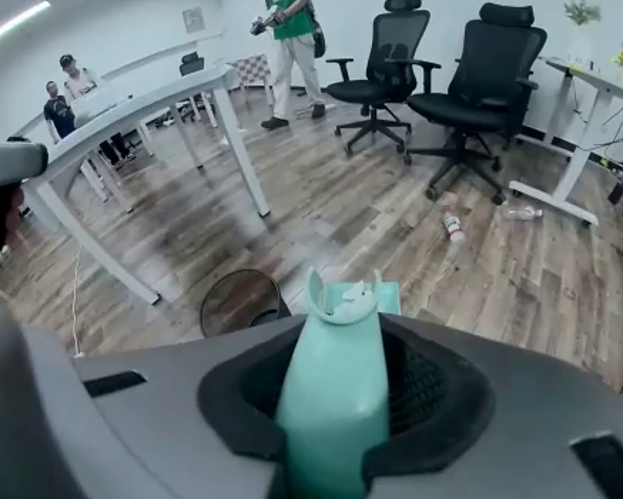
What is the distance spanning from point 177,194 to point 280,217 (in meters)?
0.986

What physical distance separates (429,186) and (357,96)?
0.725 m

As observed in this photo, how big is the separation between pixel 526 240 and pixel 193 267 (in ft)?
5.266

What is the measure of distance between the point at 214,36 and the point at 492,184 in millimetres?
5885

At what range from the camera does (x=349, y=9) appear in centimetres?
153.3

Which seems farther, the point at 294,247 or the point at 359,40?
the point at 359,40

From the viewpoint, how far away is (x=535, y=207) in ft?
2.565

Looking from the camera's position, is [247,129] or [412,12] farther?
[247,129]

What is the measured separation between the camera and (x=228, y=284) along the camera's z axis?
0.661 m

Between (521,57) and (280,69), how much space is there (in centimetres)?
202.9

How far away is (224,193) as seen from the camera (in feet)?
4.618

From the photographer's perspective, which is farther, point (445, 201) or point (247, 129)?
point (247, 129)

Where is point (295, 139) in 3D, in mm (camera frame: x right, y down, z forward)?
(-164, -965, 1755)

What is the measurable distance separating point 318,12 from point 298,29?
1250 mm

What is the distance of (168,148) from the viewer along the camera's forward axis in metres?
2.336

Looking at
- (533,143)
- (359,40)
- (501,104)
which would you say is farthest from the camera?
(359,40)

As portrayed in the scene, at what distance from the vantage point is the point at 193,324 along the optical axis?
85.5cm

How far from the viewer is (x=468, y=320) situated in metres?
0.624

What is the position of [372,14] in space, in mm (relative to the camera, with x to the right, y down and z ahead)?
(559, -2521, 1430)

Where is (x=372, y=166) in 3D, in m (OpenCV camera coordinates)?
(0.390, -0.536, 1.278)

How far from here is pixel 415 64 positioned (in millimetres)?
776

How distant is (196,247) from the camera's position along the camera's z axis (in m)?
1.132

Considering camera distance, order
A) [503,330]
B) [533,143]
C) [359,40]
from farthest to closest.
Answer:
1. [359,40]
2. [533,143]
3. [503,330]
